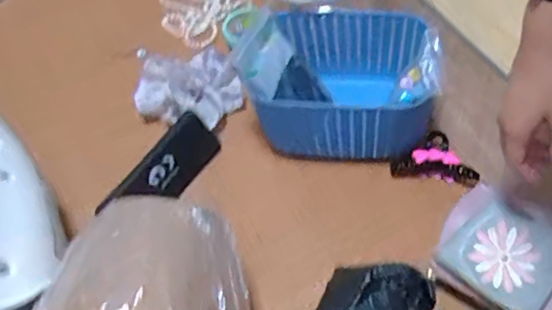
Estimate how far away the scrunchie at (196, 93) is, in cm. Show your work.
Endpoints: (133, 94), (245, 94)
Actual span ≈ 15.0 cm
Apparent span = 245 - 133 = 112 px
Focal length ≈ 560 px
Distance from the camera = focal length * actual span / apparent span = 560 * 15.0 / 112 = 75.0 cm
